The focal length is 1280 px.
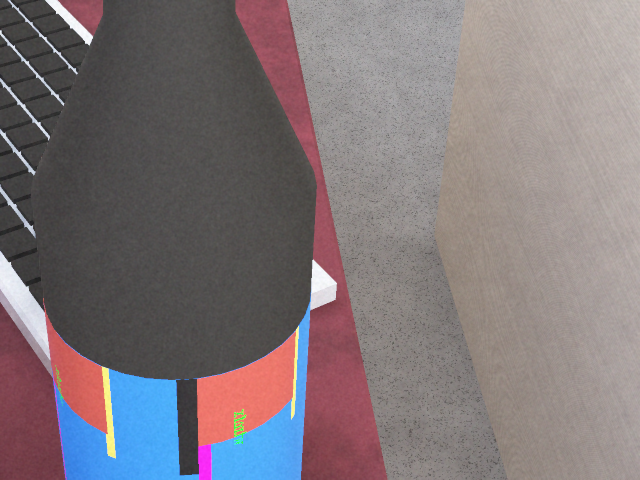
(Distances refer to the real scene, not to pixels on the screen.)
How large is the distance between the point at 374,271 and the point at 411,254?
0.211 ft

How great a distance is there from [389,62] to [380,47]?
49 millimetres

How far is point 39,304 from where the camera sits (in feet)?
1.816

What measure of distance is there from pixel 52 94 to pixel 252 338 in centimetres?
38.0

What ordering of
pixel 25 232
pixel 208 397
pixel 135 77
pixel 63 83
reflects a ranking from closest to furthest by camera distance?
pixel 135 77
pixel 208 397
pixel 25 232
pixel 63 83

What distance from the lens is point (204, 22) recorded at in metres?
0.297

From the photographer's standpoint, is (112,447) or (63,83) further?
(63,83)

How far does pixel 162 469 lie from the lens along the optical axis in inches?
14.15

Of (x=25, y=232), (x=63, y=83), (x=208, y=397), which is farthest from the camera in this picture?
(x=63, y=83)

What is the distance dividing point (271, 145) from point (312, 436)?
22.7 centimetres

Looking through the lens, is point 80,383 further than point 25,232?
No

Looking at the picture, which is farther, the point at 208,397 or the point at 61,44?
the point at 61,44

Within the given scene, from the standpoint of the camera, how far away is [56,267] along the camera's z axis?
1.078 feet

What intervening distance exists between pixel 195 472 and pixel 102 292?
69 mm

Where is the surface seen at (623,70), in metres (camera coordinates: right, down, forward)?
(0.246, -0.138, 1.037)

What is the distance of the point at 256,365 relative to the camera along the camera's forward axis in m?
0.344

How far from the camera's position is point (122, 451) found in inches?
14.10

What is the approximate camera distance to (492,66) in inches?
56.54

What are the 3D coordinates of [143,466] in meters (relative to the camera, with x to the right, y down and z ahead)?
(-0.050, 0.064, 0.360)

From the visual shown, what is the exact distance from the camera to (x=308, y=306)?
1.184ft

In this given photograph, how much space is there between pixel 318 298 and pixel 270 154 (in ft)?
0.857

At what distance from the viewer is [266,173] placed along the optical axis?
318mm

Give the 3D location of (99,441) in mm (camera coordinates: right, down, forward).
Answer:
(-62, 57, 361)
